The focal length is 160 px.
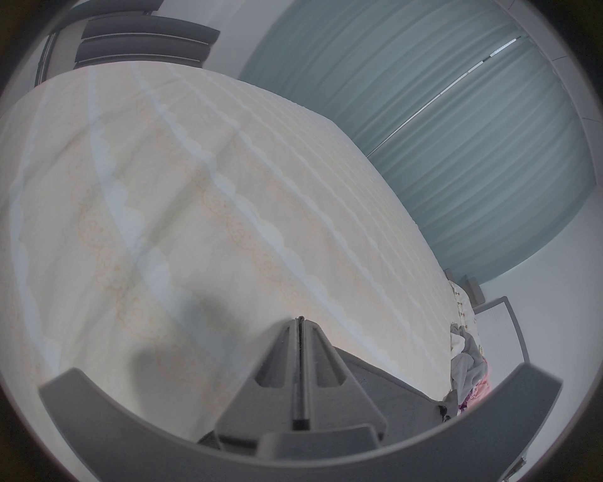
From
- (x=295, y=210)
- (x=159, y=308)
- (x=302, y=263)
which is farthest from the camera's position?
(x=295, y=210)

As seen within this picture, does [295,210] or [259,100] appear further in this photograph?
[259,100]

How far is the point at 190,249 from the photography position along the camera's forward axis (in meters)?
0.084

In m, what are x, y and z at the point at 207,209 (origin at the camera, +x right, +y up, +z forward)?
(-0.065, 0.022, 0.103)

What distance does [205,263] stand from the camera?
87 mm

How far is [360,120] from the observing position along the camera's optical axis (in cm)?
101.1

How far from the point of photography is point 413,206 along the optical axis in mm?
1082

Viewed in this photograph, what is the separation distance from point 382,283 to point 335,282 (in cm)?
10.4

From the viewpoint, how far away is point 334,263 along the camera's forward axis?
0.535 feet

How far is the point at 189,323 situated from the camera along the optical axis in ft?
0.218

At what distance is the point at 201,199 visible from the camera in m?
0.103

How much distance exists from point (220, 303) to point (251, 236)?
0.173 ft

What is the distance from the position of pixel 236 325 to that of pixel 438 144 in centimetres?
143.1

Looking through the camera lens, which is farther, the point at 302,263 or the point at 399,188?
the point at 399,188

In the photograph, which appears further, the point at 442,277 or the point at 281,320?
the point at 442,277

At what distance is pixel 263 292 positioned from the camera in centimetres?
10.2

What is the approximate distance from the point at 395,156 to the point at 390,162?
57mm

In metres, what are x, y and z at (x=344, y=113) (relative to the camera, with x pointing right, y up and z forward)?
(0.339, 0.989, 1.039)

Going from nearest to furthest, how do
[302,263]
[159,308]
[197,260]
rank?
[159,308] → [197,260] → [302,263]

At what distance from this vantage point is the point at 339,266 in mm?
167

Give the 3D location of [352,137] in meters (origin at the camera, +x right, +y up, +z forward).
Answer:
(0.401, 0.803, 1.097)

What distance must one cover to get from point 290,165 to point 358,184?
9.69 inches

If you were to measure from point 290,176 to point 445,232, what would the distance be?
141.1 cm
